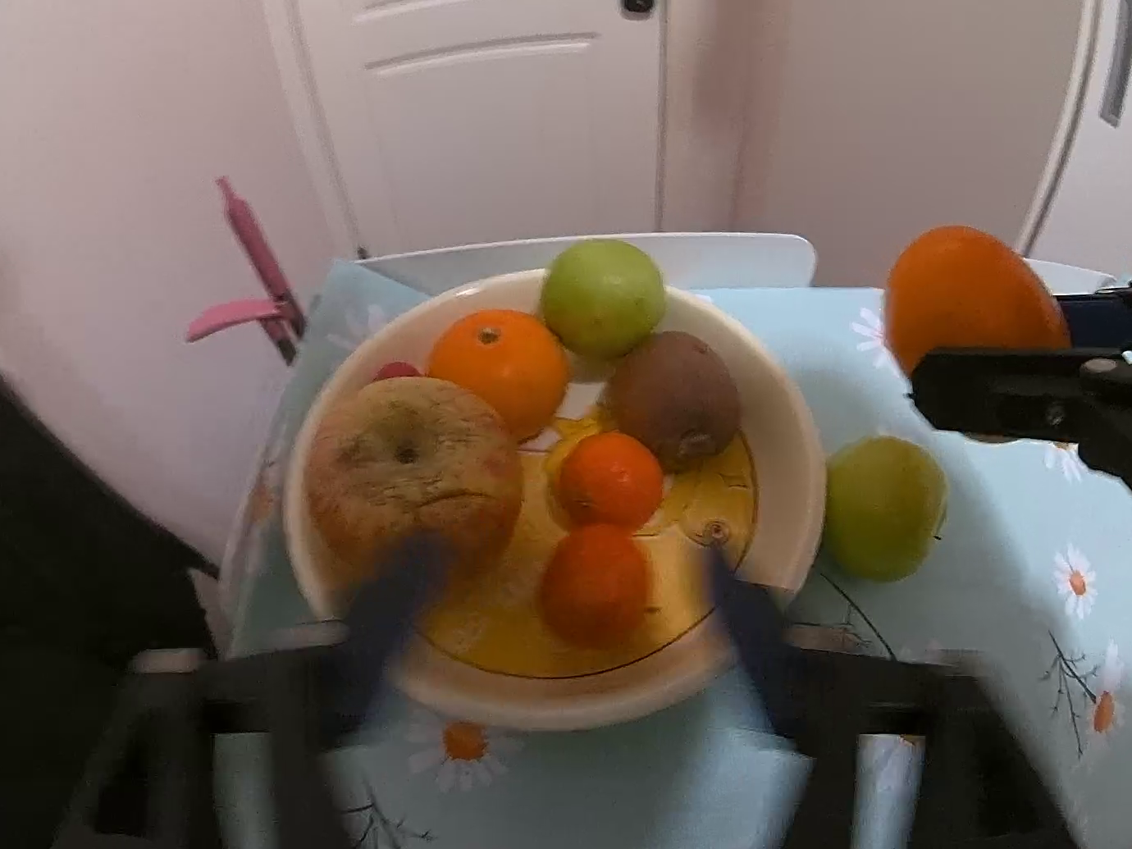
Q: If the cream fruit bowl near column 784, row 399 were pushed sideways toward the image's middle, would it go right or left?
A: left
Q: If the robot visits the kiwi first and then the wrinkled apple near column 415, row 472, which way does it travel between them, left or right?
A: left
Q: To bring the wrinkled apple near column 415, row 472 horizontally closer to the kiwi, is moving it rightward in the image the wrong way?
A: no
